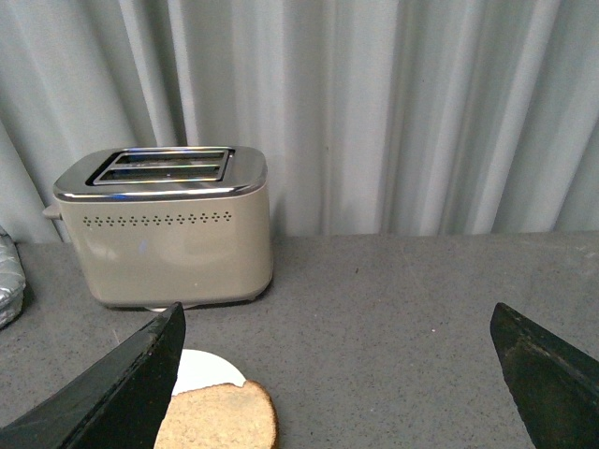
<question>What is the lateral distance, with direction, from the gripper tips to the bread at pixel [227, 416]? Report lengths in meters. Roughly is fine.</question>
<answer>left by 0.08</answer>
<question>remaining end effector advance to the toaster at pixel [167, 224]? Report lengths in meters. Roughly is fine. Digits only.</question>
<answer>0.30</answer>
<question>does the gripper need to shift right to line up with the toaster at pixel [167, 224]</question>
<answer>No</answer>
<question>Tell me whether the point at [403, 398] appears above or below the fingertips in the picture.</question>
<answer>Below</answer>
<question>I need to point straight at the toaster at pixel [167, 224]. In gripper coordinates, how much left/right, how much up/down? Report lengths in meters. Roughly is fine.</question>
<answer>left by 0.16 and down by 0.14</answer>
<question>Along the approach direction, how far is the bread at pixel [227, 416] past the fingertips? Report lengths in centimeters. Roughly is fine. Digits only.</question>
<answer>14</answer>
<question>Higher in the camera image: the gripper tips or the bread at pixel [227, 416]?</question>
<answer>The gripper tips</answer>
